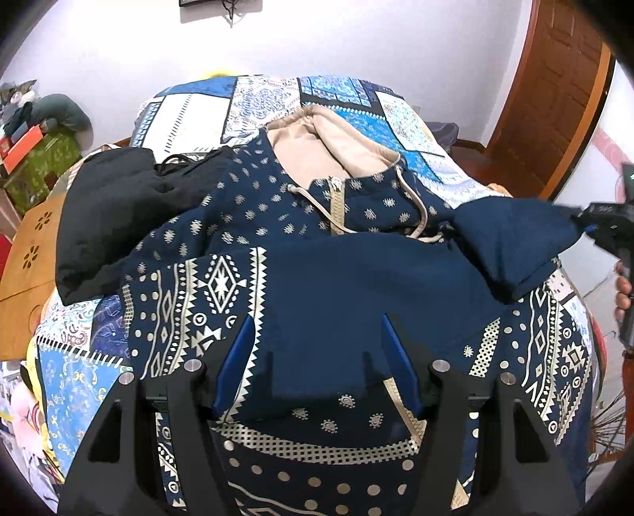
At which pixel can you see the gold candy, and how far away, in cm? No gold candy visible
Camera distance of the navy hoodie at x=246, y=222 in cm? Around 22.9 cm
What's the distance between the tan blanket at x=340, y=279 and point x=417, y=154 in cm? Not in the image
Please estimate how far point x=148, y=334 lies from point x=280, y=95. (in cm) Around 53.7 cm
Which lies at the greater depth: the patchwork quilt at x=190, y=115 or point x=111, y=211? The patchwork quilt at x=190, y=115
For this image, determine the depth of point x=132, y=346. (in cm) Around 17.3 cm
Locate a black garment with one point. x=114, y=214
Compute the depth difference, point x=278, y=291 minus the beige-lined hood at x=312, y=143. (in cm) Around -13.0 cm
